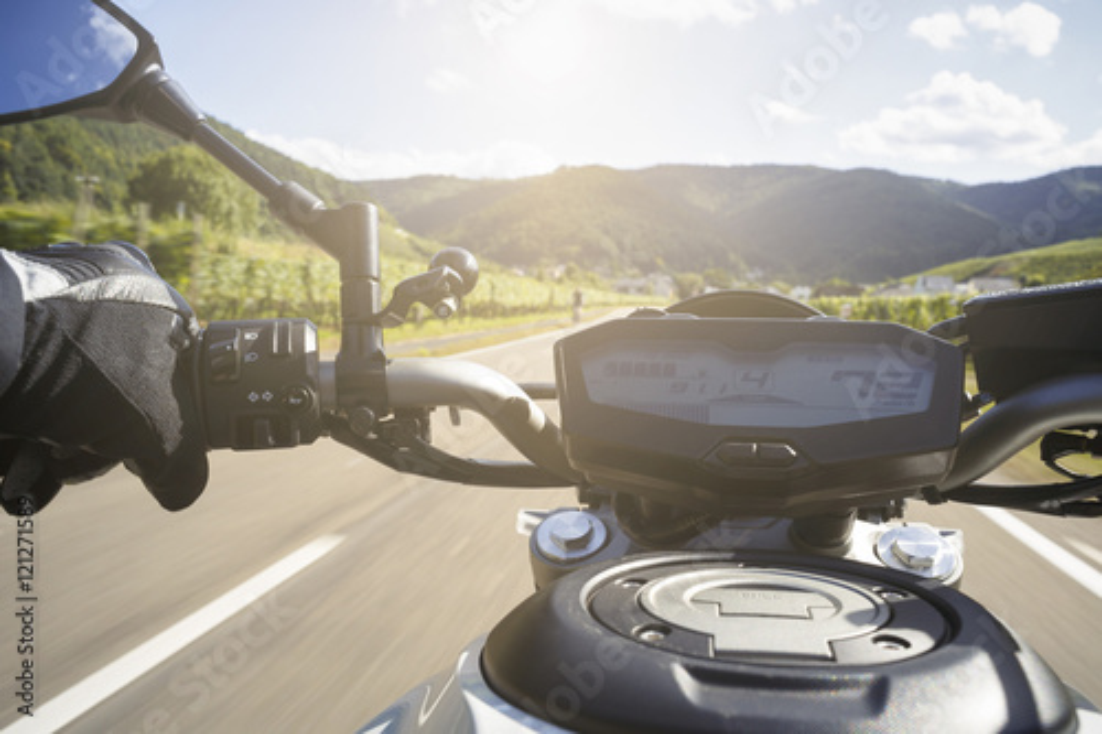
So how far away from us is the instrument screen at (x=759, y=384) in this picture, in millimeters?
I'd estimate 488 mm.

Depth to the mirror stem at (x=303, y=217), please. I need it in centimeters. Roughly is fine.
Roughly 55 cm from the viewpoint.

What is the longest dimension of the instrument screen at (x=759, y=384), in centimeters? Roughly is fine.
Somewhere around 14 cm.

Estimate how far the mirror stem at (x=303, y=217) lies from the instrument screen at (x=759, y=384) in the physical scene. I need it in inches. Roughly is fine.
Somewhere around 9 in.

